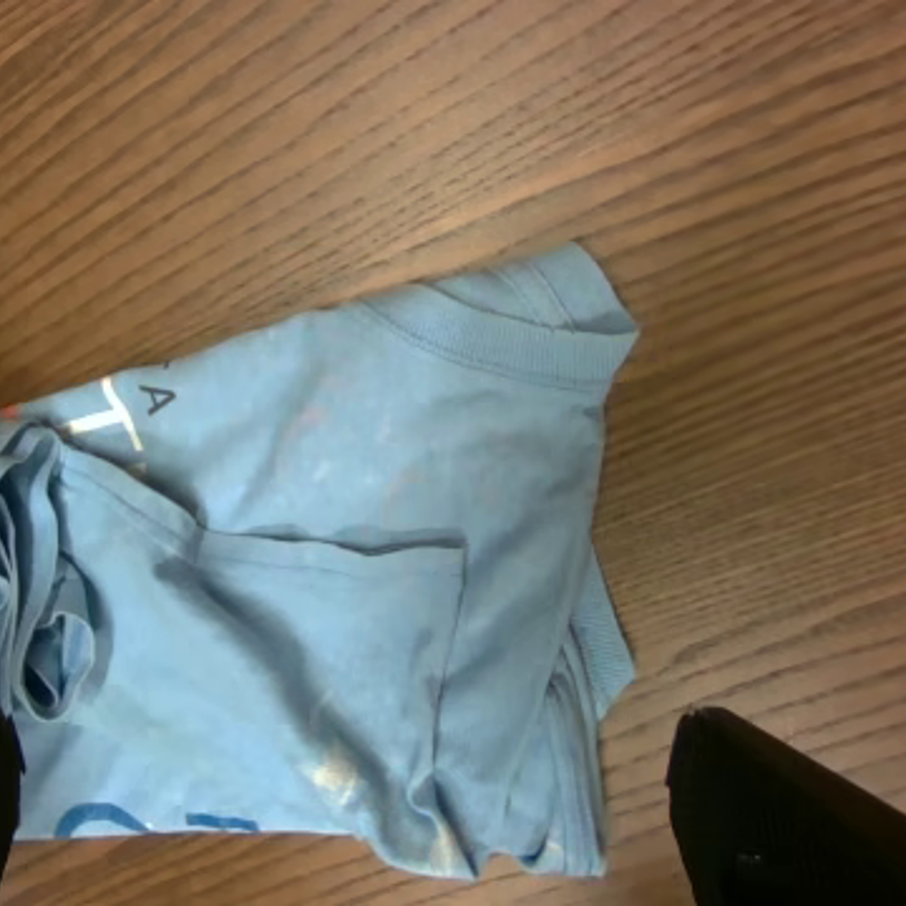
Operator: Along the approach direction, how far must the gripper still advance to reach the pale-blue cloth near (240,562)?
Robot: That'd be 181mm.
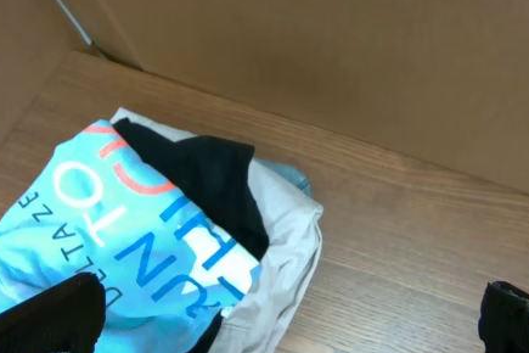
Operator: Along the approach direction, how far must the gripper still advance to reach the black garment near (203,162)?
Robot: That'd be 277mm.
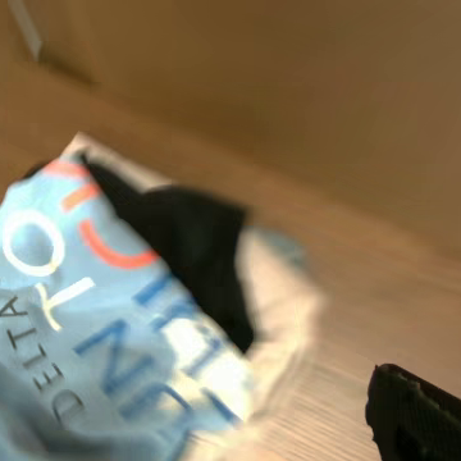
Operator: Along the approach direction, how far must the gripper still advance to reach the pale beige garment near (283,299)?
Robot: That'd be 198mm.
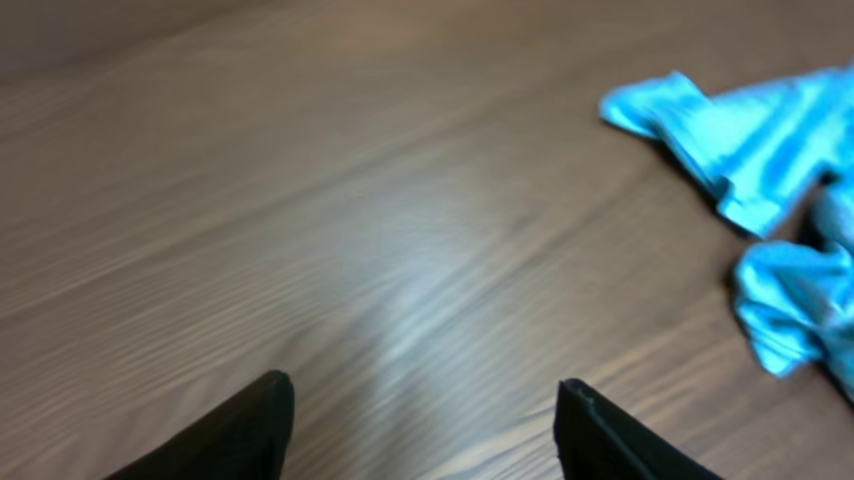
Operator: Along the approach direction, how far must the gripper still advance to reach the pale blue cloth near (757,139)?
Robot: That'd be 289mm.
